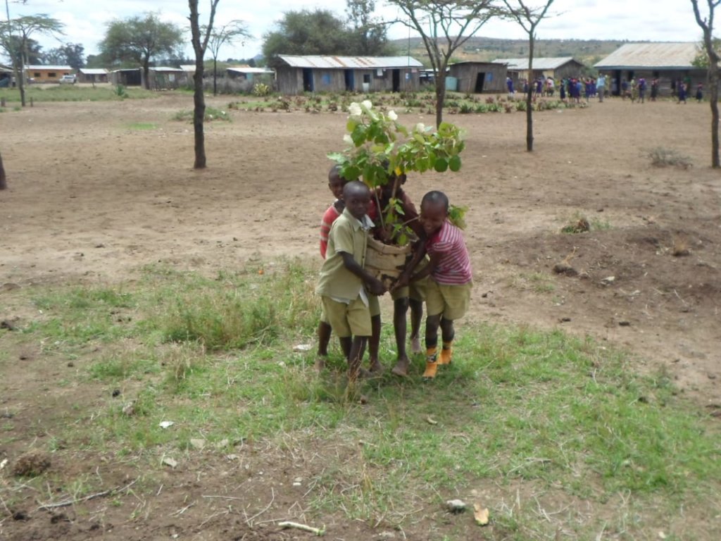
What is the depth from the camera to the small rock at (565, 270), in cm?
619.5
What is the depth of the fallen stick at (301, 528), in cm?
285.4
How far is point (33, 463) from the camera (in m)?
3.213
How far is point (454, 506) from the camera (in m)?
2.967
